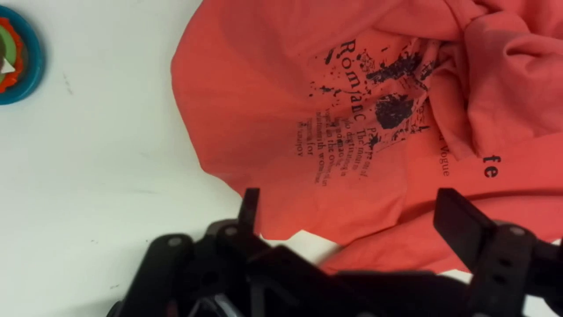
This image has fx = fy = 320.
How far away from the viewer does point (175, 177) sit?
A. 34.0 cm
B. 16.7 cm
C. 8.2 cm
A
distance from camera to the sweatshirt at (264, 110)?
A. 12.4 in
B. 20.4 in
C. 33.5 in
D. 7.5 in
A
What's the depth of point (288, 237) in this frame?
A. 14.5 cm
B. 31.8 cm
B
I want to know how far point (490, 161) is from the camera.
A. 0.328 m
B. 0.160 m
A
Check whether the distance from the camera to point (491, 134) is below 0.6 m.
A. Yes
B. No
A
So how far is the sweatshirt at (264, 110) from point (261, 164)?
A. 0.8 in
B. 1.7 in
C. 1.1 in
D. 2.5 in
D
